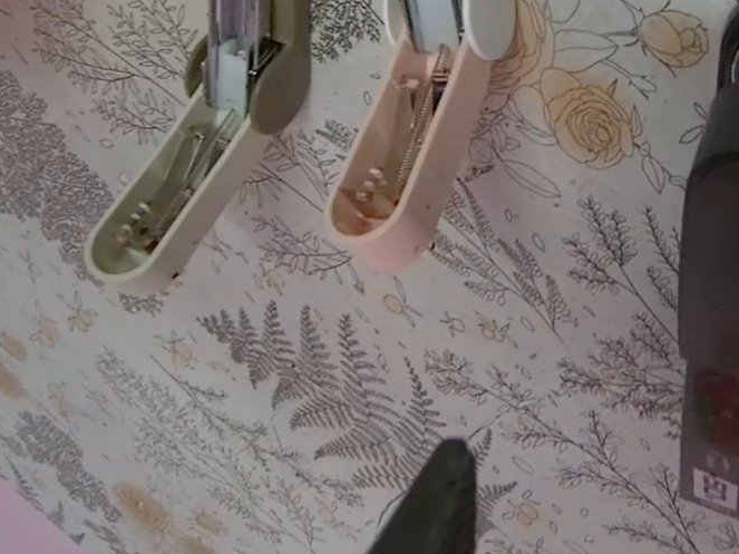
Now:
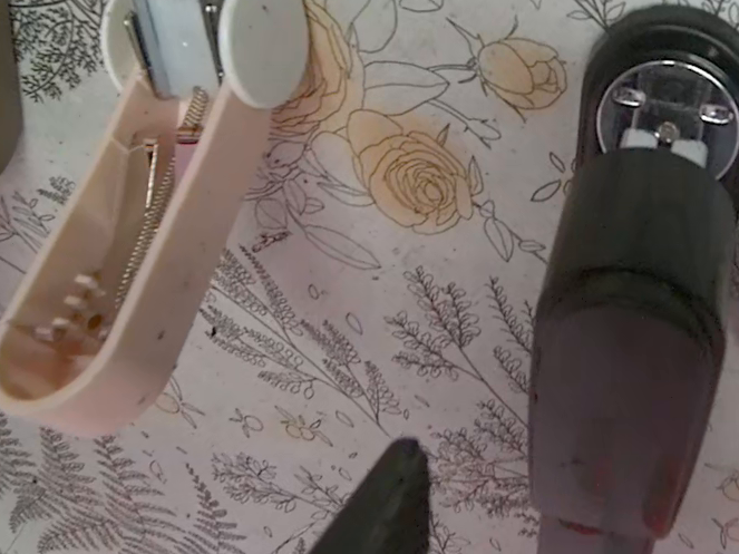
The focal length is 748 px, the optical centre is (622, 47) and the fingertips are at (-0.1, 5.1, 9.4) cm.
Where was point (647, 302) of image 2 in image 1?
out of view
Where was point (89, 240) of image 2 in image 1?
[376, 146]
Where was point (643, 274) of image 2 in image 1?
out of view
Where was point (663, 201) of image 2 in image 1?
out of view
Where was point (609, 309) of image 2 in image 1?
[737, 180]
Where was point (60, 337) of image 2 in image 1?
[368, 201]
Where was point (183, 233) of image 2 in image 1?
[439, 142]
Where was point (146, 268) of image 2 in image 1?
[419, 161]
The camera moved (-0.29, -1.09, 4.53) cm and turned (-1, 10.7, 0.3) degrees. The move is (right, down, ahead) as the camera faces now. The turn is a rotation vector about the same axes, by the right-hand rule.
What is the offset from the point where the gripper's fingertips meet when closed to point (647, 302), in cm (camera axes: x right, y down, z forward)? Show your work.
Same point in image 1: out of view, so can't triangulate
Depth ≈ 9.8 cm
Right of the camera ≈ 0.3 cm
Down from the camera ≈ 3.1 cm
From the fingertips = (right, down, depth) - fingertips = (0.3, 3.1, 9.8) - (-0.1, 5.1, 9.4) = (0.4, -2.0, 0.4) cm
Between the fingers? maybe
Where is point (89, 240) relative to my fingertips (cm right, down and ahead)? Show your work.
Same point in image 1: (376, 146)
Lens distortion: small
Corrected for the turn = (376, 146) rotated by (1, -10.7, -0.3) degrees = (210, 142)
Disparity in x = 210 - 89 = 121 px
Pixels from centre = 210 - 622 = -412 px
Depth = (focal length × move right - pixels from centre × move ahead) / disparity = (748 × (-0.29) - (-412) × 4.53) / 121 = (-216.92 - (-1866.36)) / 121 = 1649.44 / 121 = 13.6 cm
Right of the camera ≈ -9.7 cm
Down from the camera ≈ 3.2 cm
From the fingertips = (right, down, depth) - fingertips = (-9.7, 3.2, 13.6) - (-0.1, 5.1, 9.4) = (-9.6, -1.9, 4.2) cm
Between the fingers? no
